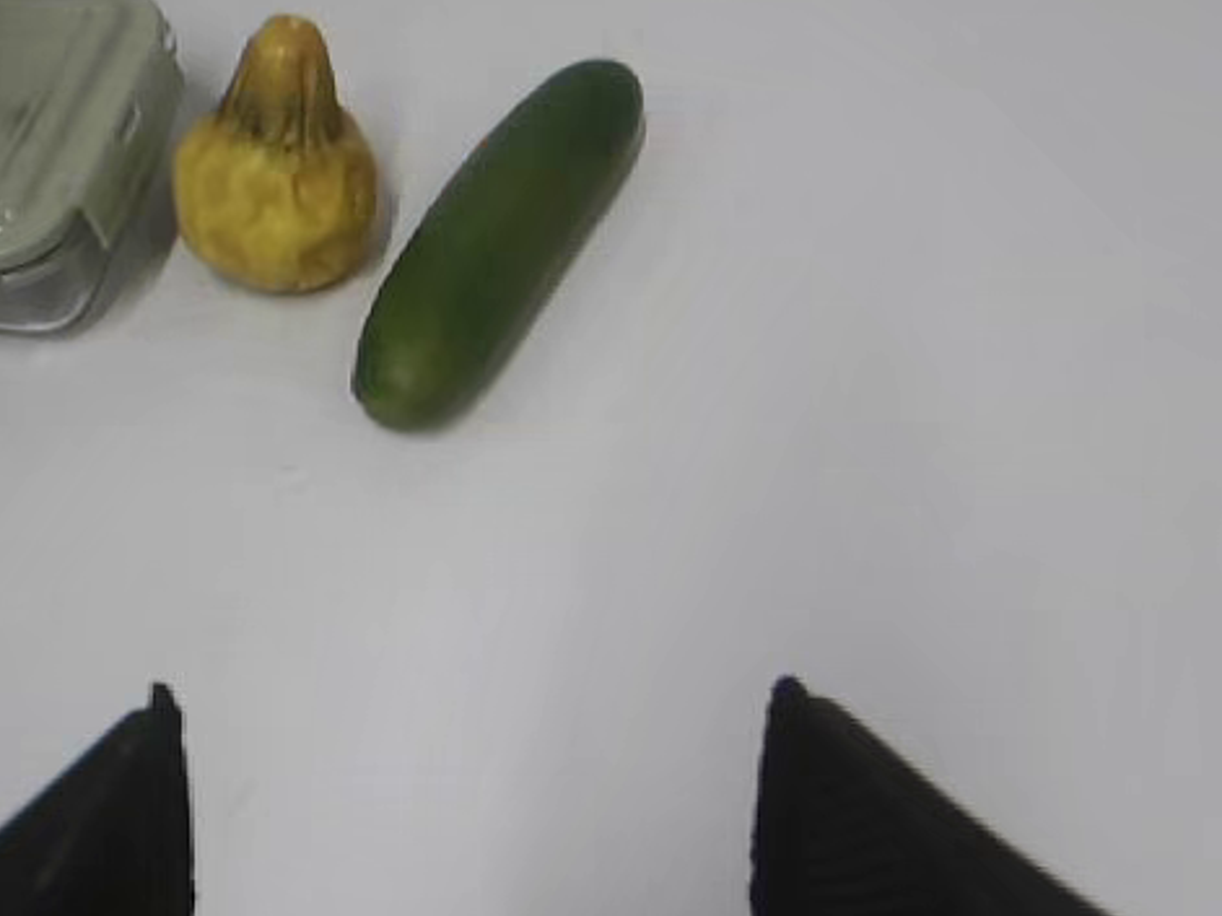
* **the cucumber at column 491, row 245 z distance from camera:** 41 cm
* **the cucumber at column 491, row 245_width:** 5 cm
